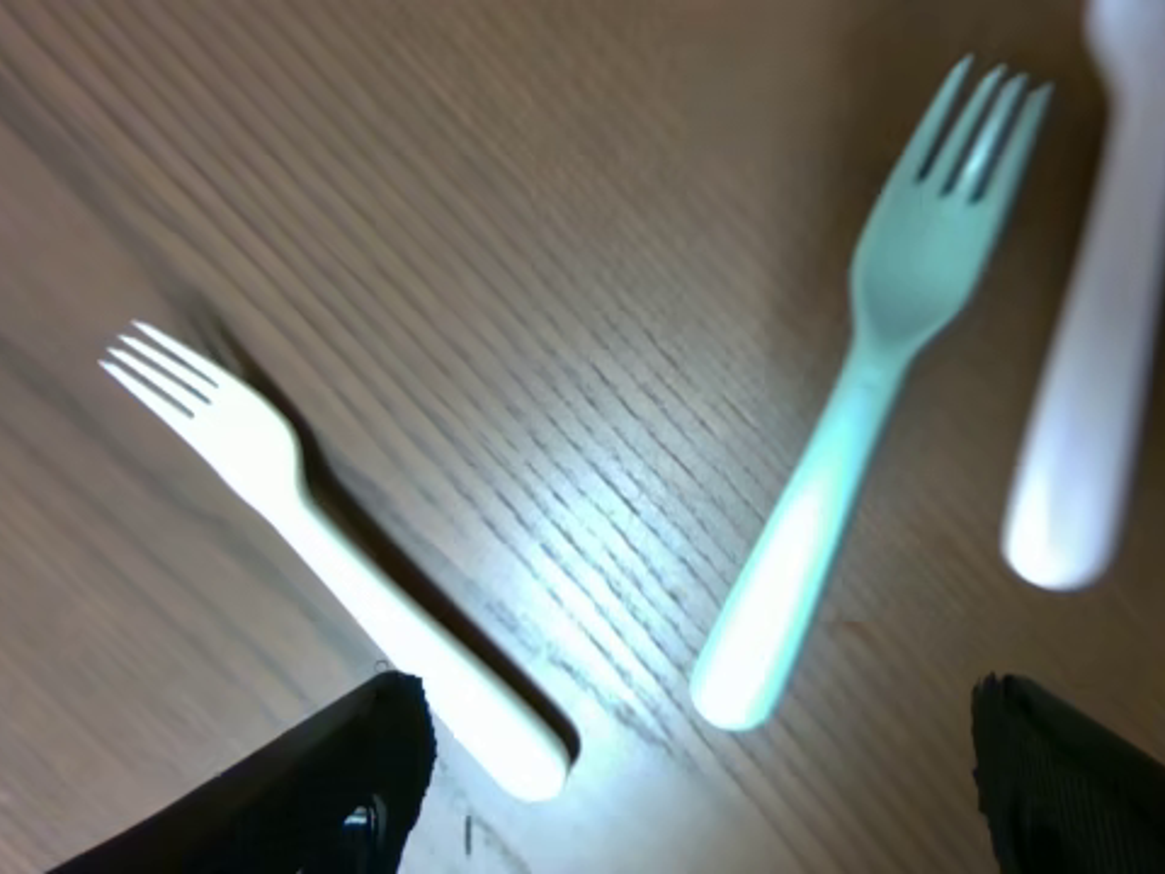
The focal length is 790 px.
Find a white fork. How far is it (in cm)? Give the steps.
Pixel: (214, 411)
Opposite edges: (143, 340), (563, 781)
Size in pixels = √((563 - 143)² + (781 - 340)²) = 609 px
Actual size ≈ 16.6 cm
Distance = focal length × actual size / size in pixels = 790 × 16.6 / 609 = 21.5 cm
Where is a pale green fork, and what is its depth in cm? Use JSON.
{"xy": [942, 205], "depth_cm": 16.5}
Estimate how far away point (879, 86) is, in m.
0.166
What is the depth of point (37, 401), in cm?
22.2
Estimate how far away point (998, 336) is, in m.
0.174
